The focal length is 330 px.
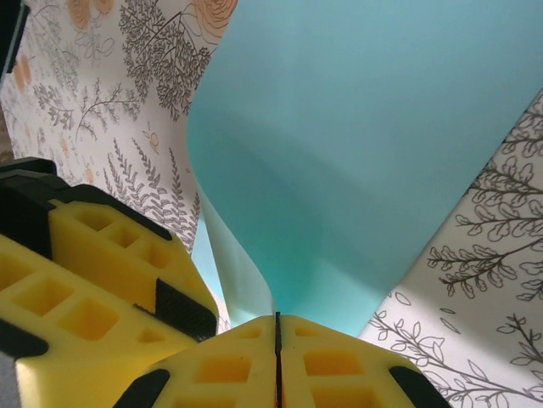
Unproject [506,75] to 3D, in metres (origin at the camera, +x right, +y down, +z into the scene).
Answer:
(0.050, -0.028, 0.070)

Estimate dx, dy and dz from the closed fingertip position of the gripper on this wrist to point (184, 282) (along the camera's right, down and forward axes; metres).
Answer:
(-0.029, -0.011, 0.011)

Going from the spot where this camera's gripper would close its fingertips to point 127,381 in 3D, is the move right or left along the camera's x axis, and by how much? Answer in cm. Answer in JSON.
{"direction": "left", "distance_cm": 3.5}

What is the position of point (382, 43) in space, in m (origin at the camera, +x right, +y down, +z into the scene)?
(0.029, -0.042, 0.087)

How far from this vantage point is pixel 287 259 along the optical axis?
13.0 centimetres

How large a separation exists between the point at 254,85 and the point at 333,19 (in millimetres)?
37

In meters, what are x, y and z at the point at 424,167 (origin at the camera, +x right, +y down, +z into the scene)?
(0.040, -0.009, 0.087)

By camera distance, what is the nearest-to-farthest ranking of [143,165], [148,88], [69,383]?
[69,383] → [148,88] → [143,165]

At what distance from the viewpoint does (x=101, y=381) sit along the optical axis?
7.1 centimetres

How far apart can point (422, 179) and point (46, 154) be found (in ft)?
1.306

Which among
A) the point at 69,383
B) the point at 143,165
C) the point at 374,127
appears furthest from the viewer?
the point at 143,165

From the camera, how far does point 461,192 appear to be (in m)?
0.082

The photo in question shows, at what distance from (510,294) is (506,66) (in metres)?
0.053

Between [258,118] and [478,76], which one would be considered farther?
[258,118]

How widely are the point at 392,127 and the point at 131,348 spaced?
0.086m

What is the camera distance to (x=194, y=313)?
0.330ft

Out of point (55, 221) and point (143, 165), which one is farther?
point (143, 165)

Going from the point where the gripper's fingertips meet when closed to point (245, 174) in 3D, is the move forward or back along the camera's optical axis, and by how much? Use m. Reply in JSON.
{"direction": "forward", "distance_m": 0.042}

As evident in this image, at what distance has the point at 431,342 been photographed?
9.8 cm

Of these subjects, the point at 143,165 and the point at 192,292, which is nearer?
the point at 192,292

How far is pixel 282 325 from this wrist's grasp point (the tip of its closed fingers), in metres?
0.013

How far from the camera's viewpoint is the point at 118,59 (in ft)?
0.625

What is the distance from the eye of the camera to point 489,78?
7.3cm

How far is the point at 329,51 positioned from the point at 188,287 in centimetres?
8.3

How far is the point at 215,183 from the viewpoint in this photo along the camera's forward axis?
151 mm

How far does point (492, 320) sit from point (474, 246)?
2.0 cm

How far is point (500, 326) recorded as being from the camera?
0.274 ft
